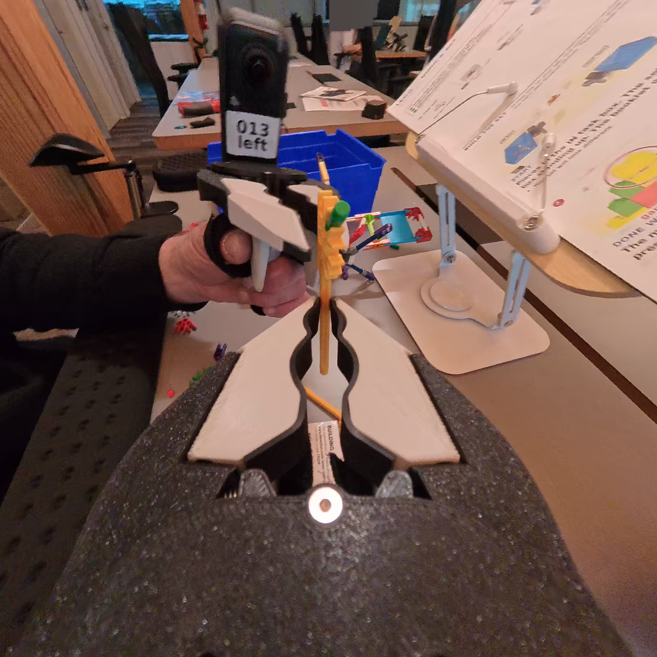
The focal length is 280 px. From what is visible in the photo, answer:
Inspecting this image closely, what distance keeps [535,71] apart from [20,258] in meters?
0.54

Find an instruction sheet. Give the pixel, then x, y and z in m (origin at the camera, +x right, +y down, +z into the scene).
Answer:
(554, 106), at (0.192, -0.188, 0.234)

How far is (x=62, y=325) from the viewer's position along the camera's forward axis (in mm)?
319

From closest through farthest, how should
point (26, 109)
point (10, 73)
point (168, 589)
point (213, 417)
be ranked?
point (168, 589), point (213, 417), point (10, 73), point (26, 109)

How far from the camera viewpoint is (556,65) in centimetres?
24.6

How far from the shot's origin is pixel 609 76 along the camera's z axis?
211mm

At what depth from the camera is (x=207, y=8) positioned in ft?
14.49

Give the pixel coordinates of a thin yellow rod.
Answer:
(324,337)

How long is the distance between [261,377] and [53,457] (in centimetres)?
28.6

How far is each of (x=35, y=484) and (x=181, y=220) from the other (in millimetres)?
470

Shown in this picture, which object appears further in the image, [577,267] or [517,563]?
[577,267]

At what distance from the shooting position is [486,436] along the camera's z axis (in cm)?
6.8

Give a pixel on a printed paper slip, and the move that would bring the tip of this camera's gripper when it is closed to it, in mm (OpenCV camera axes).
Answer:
(325, 451), offset (-3, 128, 100)

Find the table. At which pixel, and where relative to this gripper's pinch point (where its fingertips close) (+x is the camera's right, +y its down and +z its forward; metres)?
(533, 409), offset (0.216, 0.100, 0.139)

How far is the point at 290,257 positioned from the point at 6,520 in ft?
0.98

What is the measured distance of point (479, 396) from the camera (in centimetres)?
30.1

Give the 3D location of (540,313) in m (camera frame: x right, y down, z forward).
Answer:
(0.294, -0.021, 0.382)

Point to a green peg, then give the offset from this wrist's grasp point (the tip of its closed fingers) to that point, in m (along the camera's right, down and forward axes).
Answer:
[337, 213], offset (0.003, -0.028, -0.049)

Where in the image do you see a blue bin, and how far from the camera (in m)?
[355, 167], 0.465 m

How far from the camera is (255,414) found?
73 millimetres

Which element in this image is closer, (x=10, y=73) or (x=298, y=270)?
(x=298, y=270)

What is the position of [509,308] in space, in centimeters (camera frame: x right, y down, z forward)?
(20.5, -2.3, 31.3)

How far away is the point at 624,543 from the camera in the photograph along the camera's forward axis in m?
0.22
